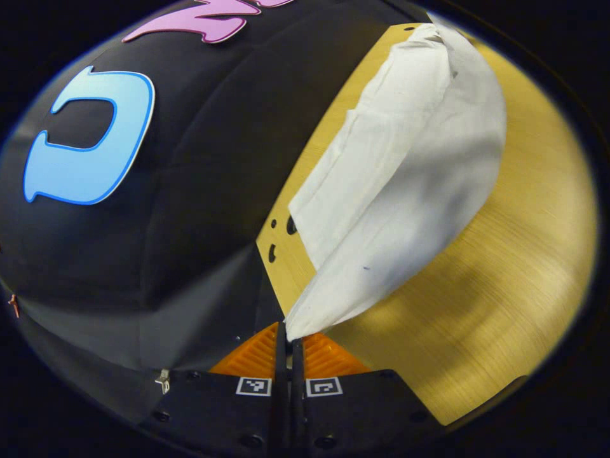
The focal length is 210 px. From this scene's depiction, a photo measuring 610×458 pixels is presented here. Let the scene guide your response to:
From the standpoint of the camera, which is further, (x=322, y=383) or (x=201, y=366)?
(x=201, y=366)

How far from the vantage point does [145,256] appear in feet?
1.175

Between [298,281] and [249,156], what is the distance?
31.1cm

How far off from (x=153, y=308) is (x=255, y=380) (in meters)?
0.533

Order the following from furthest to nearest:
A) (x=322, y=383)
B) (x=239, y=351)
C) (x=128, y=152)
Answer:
(x=128, y=152) → (x=239, y=351) → (x=322, y=383)

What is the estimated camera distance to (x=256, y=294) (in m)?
0.556

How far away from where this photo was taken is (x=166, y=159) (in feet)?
0.959

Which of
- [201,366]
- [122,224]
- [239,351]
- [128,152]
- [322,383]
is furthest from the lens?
[201,366]

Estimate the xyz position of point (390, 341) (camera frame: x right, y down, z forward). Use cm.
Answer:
(10.0, 14.4, 18.3)

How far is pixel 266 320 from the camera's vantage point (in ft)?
1.784

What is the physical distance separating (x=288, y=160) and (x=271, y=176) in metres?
0.063

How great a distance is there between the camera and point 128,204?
28.2 cm

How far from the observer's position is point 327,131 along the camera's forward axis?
1.408 feet

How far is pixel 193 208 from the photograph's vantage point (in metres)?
0.389

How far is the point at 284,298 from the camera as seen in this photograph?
37.5 centimetres

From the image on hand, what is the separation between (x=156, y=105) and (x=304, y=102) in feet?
1.056

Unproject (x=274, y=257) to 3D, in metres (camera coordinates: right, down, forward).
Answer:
(-0.068, 0.073, 0.454)

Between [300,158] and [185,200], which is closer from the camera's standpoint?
[185,200]

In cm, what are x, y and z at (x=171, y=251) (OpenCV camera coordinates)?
(-31.1, 5.9, 39.8)

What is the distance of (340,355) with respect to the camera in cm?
8.7

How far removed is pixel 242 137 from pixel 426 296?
0.431m

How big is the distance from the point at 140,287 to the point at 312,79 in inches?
28.42

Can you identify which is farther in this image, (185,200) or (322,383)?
(185,200)
